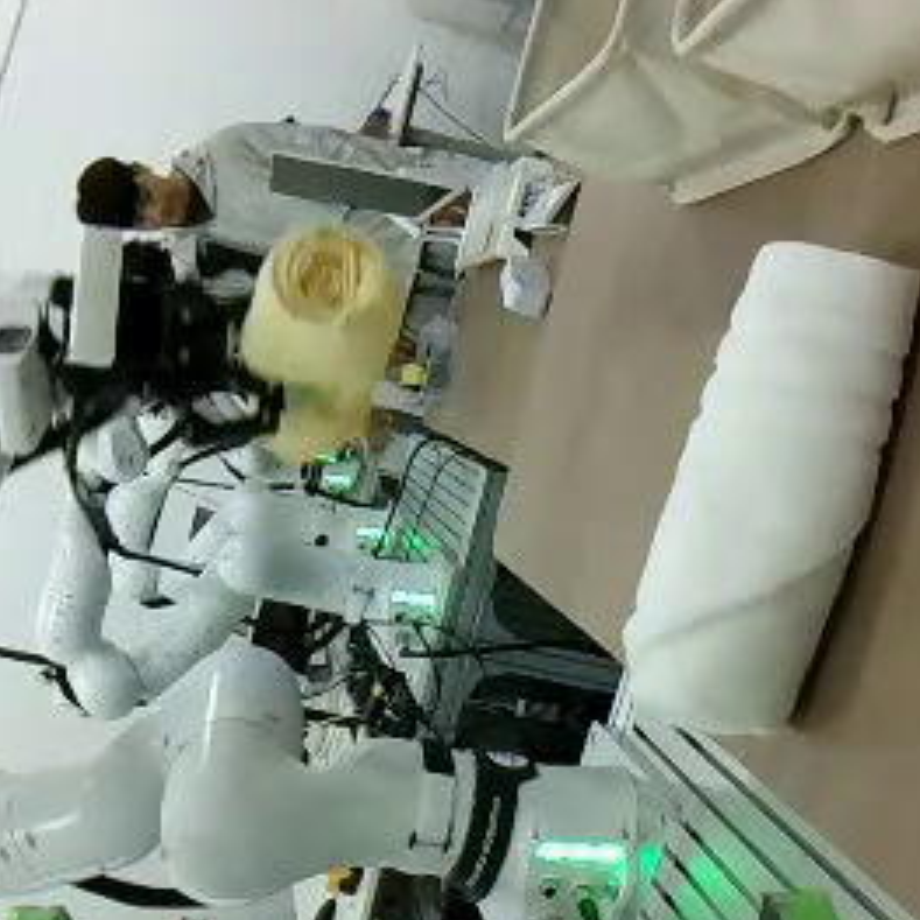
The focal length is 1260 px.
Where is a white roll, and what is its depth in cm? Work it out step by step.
Position in the image: (778, 463)
Endpoints: (694, 725), (850, 257)
Apparent size = √((850 − 694)² + (725 − 257)²) = 493 px
Real size ≈ 20.9 cm
Distance from the camera = focal length × real size ÷ apparent size = 1260 × 20.9 ÷ 493 = 53.4 cm
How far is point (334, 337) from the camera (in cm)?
72.5
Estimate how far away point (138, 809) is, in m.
1.006
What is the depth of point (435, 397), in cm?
288.8
